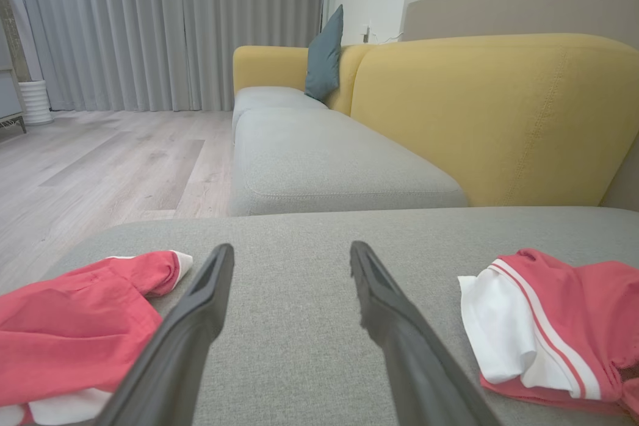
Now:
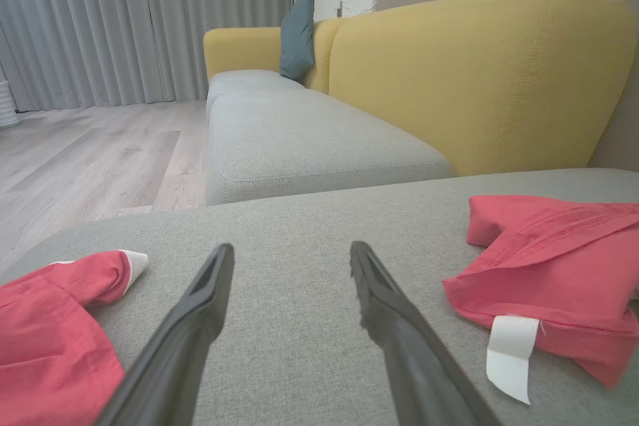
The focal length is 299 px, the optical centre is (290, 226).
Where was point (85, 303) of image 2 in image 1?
[144, 293]
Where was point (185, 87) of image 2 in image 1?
[211, 98]
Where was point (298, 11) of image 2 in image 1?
[326, 36]
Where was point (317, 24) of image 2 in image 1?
[343, 48]
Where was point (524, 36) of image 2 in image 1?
[542, 80]
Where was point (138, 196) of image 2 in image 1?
[162, 200]
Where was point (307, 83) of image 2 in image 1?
[330, 104]
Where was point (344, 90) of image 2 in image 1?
[366, 113]
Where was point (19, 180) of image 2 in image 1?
[51, 175]
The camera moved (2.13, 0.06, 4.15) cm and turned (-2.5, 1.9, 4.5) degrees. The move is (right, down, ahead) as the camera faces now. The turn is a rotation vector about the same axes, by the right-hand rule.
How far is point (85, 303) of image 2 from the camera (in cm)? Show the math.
In image 1: (144, 293)
Lens distortion: small
Without the rotation = (144, 293) rotated by (2.5, -1.9, -4.5) degrees = (138, 292)
Parallax in x = 138 − 85 = 53 px
Pixels from centre = 138 − 290 = -152 px
Depth = (focal length × move right − pixels from centre × move ahead) / parallax = (299 × 2.13 − (-152) × 4.15) / 53 = (636.87 − (-630.8)) / 53 = 1267.67 / 53 = 23.9 cm
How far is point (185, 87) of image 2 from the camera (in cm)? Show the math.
In image 1: (211, 98)
Lens distortion: small
Without the rotation = (211, 98) rotated by (2.5, -1.9, -4.5) degrees = (188, 88)
Parallax in x = 188 − 185 = 3 px, too small to triangulate
Depth by eye ≈ 337.9 cm
